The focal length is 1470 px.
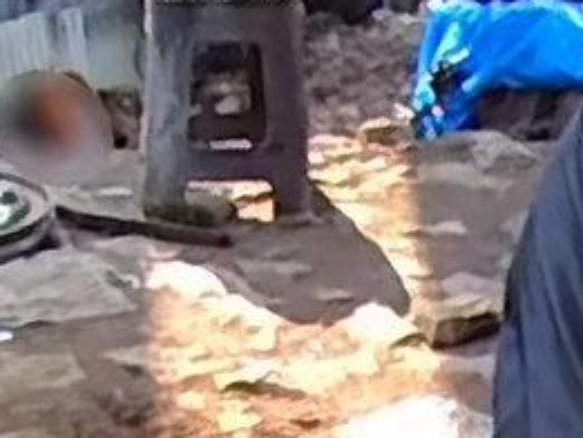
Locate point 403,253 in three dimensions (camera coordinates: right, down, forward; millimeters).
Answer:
(145, 45, 1914)

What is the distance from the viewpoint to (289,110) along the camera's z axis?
1959mm

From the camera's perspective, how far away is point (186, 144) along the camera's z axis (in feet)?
6.335

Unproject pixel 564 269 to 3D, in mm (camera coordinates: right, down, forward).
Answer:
(106, 20, 572)

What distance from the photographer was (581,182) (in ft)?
1.840

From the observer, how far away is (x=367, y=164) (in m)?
2.316

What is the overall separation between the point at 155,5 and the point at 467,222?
52.7 centimetres

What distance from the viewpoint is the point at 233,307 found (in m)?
1.663

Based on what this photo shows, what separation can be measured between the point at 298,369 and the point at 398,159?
2.919ft

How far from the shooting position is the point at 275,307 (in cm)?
166.3

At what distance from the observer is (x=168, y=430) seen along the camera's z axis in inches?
53.47

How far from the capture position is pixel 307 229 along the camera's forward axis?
1.967 meters

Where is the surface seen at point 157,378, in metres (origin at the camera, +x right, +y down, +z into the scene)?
(-0.134, 0.159, 1.464)

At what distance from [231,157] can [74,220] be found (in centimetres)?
23.3

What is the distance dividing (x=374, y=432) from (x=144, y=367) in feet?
0.869

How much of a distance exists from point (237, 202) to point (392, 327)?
1.383 ft

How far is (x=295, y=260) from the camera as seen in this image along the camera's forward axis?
1.799 metres

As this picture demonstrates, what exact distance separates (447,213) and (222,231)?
14.28 inches
